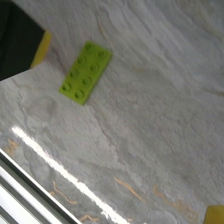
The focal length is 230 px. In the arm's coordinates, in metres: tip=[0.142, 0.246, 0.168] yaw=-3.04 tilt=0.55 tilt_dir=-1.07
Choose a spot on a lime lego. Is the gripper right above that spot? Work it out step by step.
Lime lego: at (86, 72)
Going straight down, the gripper lands at: (124, 173)
Offset right in the picture ≈ -0.035 m
Offset up in the picture ≈ 0.108 m
Picture right, in the arm's axes = (cos(yaw), sin(yaw)) = (cos(-3.04), sin(-3.04)) = (-0.995, -0.101)
Picture up, in the arm's axes = (-sin(yaw), cos(yaw)) = (0.101, -0.995)
Move = offset right × picture right + offset up × picture up = -0.035 × (-0.995, -0.101) + 0.108 × (0.101, -0.995) = (0.046, -0.104) m
New position = tip + move = (0.142, 0.246) + (0.046, -0.104) = (0.188, 0.142) m
Distance to move = √(0.046² + (-0.104)²) = 0.114 m
Lined up (within 0.02 m)? 0.114 ≥ 0.02, so no
